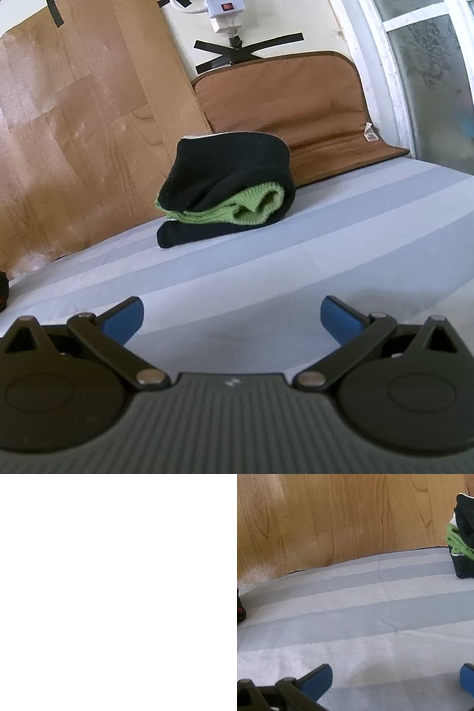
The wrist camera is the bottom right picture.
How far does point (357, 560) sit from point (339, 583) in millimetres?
136

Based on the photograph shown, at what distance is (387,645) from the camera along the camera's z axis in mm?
192

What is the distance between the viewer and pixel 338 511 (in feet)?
1.49

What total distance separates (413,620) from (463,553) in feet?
0.53

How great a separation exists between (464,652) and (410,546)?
0.36 metres

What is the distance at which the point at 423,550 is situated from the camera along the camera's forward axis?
43.5 cm

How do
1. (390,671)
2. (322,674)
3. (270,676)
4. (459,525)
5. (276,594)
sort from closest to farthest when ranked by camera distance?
1. (322,674)
2. (390,671)
3. (270,676)
4. (459,525)
5. (276,594)

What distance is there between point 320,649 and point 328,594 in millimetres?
132

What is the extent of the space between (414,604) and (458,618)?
0.06 meters

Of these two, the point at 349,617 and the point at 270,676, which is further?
the point at 349,617

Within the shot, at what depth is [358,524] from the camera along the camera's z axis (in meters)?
0.47

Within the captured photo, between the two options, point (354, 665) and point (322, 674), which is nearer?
point (322, 674)

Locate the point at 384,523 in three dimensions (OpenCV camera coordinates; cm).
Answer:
(6.3, -16.6, 46.2)

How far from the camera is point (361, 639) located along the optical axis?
0.21 meters

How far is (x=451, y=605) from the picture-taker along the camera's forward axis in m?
0.23

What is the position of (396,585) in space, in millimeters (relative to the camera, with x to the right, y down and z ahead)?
(62, -12, 301)

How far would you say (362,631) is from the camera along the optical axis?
0.724 ft

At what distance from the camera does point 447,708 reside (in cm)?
11.6

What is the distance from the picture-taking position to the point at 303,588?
0.38m

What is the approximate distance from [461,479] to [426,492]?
0.10 metres

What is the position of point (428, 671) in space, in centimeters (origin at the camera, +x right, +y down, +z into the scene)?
(5.9, 6.5, 15.1)

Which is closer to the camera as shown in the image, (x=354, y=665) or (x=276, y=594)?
(x=354, y=665)

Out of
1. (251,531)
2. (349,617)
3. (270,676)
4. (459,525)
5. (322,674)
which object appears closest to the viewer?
(322,674)
